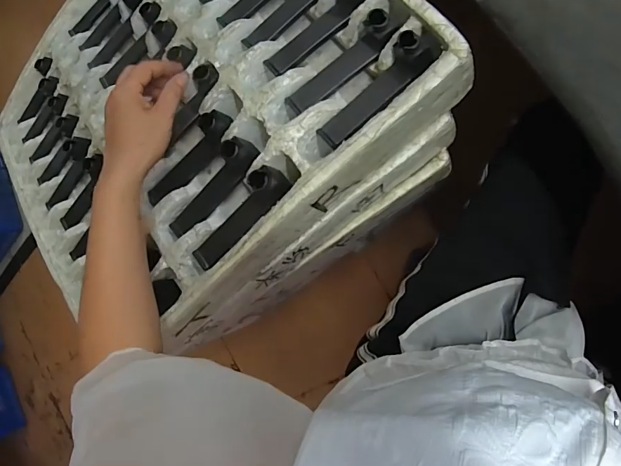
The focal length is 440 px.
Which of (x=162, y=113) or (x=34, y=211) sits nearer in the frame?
(x=162, y=113)

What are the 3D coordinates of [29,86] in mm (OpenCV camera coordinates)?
(-440, -249, 560)

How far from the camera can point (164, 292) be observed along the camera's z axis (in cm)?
46.6

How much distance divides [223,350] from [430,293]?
34.51 inches

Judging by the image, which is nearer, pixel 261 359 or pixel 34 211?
pixel 34 211

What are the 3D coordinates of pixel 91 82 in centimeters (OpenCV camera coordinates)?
(-28.2, -20.6, 49.2)

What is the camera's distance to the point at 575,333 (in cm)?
37.7

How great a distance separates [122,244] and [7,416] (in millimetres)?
1830

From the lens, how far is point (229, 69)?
411 mm

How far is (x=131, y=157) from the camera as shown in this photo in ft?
1.099

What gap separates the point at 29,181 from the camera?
21.50 inches

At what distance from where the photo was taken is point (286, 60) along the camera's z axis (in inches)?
16.12

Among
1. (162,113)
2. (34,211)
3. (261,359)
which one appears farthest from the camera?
(261,359)

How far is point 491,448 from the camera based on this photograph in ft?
0.562

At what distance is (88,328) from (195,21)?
336 mm

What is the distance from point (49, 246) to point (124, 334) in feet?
0.950

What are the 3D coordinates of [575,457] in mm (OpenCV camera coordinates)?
(144, 113, 175)

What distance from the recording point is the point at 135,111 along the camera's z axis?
33.9cm

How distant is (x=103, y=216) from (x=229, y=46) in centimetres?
22.5

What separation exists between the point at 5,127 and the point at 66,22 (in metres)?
0.202

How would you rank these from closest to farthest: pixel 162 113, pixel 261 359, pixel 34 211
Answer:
pixel 162 113 → pixel 34 211 → pixel 261 359

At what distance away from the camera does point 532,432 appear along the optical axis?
0.180 metres
